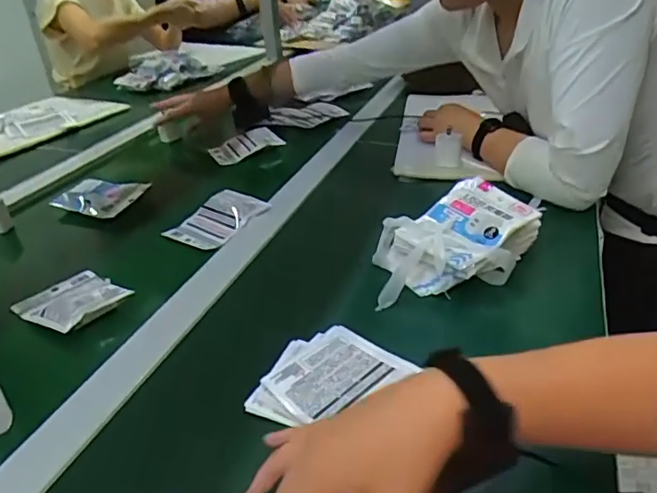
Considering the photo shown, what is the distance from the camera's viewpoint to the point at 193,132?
1.11 meters

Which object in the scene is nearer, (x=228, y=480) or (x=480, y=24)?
(x=228, y=480)

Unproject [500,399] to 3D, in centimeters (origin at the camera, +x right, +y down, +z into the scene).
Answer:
(10.4, 9.2, 33.2)

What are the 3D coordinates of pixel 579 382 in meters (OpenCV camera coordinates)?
(0.153, 0.083, 0.335)

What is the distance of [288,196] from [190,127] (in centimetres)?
24.1

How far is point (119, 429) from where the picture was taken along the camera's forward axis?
622 mm

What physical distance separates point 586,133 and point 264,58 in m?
1.09

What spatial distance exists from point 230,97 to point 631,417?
0.88 meters

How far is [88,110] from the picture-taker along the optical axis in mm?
1220

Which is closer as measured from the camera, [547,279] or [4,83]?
[547,279]

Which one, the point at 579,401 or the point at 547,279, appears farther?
the point at 547,279

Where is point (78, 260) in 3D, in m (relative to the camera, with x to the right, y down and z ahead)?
(-0.377, 0.021, 0.829)

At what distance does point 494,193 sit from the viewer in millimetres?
658

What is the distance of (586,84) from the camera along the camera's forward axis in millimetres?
677

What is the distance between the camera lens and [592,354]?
351 mm

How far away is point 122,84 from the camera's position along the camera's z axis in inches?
54.30

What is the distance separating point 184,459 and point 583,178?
601mm

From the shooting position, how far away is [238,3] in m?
1.80

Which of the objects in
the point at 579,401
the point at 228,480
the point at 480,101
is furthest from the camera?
the point at 480,101

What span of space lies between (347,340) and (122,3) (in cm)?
137.4

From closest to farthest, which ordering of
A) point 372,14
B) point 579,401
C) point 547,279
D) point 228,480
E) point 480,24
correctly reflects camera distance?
1. point 579,401
2. point 228,480
3. point 547,279
4. point 480,24
5. point 372,14

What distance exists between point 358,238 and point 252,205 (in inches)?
14.97

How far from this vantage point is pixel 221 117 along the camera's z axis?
1068 mm
